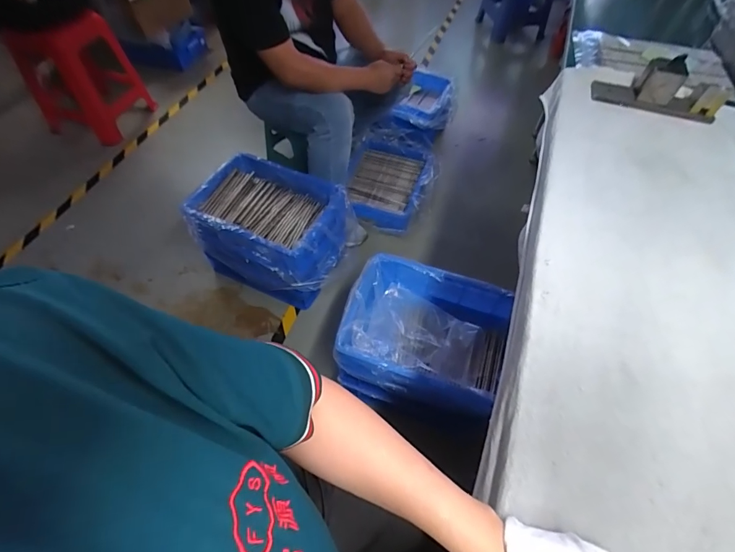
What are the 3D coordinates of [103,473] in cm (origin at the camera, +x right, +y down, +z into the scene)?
(-10.9, 8.1, 16.1)

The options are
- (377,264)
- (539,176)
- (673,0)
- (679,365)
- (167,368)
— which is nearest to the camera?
(167,368)

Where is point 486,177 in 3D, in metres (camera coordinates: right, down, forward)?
(0.525, -0.435, 1.730)

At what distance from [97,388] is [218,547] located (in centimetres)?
9.4

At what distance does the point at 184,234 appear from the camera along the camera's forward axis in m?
1.648

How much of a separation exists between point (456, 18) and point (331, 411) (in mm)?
2504

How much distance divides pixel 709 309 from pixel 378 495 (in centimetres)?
45.8

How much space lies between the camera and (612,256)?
0.520 metres

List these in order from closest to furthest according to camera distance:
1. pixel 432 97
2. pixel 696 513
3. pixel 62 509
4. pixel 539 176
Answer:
pixel 62 509 < pixel 696 513 < pixel 539 176 < pixel 432 97

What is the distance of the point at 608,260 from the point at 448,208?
120.7 cm

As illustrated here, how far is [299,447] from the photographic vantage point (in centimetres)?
33.7

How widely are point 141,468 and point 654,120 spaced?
87.3cm

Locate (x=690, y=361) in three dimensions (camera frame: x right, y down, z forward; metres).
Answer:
(0.361, 0.095, 0.439)

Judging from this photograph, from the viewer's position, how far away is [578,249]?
524mm

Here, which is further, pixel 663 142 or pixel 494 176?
pixel 494 176

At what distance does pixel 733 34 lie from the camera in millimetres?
793

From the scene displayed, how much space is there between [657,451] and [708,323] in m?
0.184

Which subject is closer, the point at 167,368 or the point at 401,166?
the point at 167,368

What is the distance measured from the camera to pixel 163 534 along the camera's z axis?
168mm

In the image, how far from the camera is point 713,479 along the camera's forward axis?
14.66 inches

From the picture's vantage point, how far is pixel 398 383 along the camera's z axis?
3.007 ft

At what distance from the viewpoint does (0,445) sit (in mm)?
143

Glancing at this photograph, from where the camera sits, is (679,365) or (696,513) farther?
(679,365)
